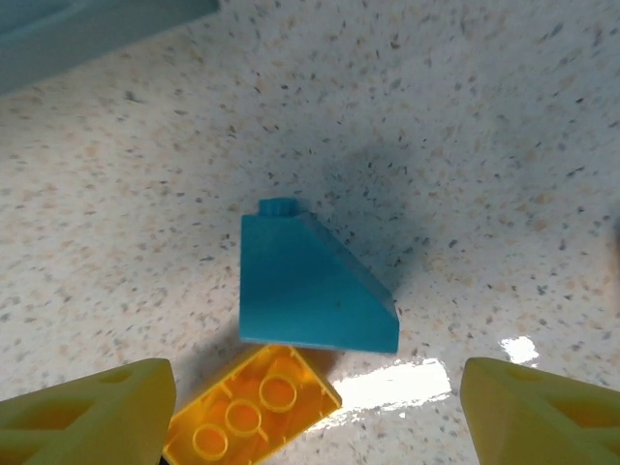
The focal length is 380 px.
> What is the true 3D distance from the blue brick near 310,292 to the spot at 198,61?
about 9.5 cm
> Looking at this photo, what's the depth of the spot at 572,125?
about 12.5 cm
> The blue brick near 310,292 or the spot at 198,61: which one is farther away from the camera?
the spot at 198,61
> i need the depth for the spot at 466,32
about 12.6 cm
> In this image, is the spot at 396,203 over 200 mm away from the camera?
no
